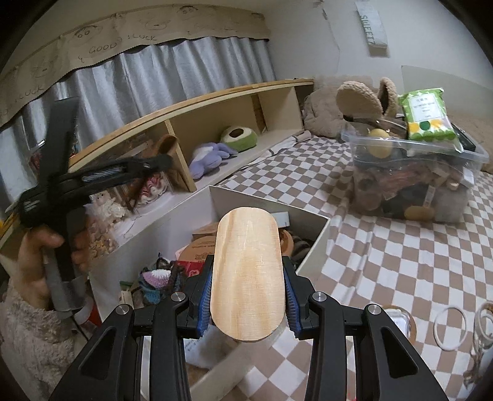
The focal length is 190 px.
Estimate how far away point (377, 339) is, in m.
0.05
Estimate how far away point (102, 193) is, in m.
0.47
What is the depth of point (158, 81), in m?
0.64
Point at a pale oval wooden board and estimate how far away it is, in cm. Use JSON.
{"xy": [248, 271], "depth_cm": 9.9}
